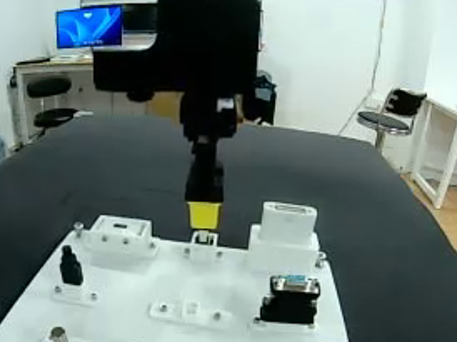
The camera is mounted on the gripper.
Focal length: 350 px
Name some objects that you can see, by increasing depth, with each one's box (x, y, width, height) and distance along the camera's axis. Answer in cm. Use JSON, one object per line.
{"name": "black rectangular connector", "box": [259, 275, 61, 50], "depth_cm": 22.4}
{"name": "small black connector", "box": [60, 245, 23, 42], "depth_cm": 24.5}
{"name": "black stool", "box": [357, 88, 68, 64], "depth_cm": 166.6}
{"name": "black stool", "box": [25, 77, 52, 56], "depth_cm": 200.5}
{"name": "computer monitor", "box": [55, 7, 68, 43], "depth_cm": 259.9}

